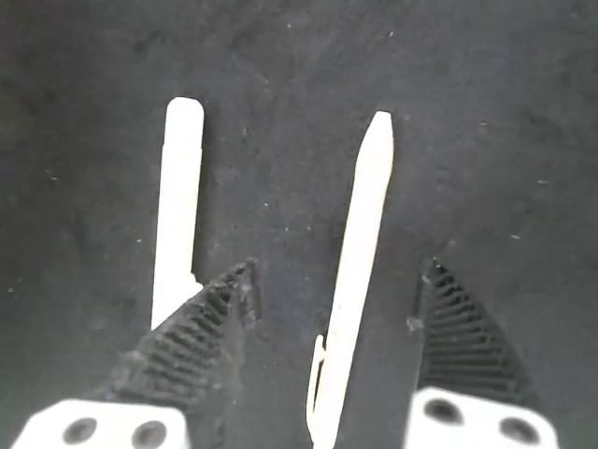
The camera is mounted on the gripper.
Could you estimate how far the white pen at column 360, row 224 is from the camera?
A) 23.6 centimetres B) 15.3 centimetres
B

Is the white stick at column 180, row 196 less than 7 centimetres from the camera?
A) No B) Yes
A

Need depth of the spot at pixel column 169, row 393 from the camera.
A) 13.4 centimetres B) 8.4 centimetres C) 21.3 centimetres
B

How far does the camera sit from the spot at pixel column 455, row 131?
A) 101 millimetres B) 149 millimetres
B

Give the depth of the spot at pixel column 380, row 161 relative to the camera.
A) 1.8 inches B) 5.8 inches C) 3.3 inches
B

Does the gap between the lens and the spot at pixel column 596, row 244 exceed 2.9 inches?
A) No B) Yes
B

